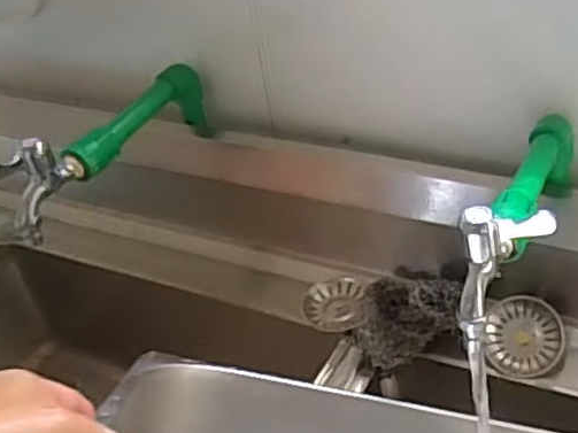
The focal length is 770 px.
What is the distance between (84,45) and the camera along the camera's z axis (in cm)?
93.4

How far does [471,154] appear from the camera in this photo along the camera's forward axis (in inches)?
29.48

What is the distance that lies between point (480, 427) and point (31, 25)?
2.363ft

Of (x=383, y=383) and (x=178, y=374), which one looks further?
(x=383, y=383)

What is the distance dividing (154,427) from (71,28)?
22.18 inches

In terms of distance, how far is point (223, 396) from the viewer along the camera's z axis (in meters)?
0.579

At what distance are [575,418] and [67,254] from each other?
0.592 meters

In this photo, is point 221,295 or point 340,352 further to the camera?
point 221,295

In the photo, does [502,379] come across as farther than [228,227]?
No

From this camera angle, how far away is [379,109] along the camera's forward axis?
30.50 inches

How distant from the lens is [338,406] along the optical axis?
23.68 inches

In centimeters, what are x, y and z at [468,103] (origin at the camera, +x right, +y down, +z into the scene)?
(17.4, -11.0, 73.1)

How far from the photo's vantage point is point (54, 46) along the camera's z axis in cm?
96.8

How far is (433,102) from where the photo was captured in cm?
74.8

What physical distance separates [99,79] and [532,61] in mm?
527

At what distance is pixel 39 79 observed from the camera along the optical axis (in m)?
1.012

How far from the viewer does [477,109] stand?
72.8cm

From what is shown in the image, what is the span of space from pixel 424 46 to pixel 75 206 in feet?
1.598

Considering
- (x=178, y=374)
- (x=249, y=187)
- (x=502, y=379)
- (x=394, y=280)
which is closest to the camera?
(x=178, y=374)

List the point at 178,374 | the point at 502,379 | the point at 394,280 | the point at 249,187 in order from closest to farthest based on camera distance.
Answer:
the point at 178,374, the point at 502,379, the point at 394,280, the point at 249,187

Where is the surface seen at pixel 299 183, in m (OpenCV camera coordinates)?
(0.013, -0.039, 0.893)

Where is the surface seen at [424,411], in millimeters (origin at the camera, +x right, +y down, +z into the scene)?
(107, 154, 599)

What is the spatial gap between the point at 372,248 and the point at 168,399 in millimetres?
321
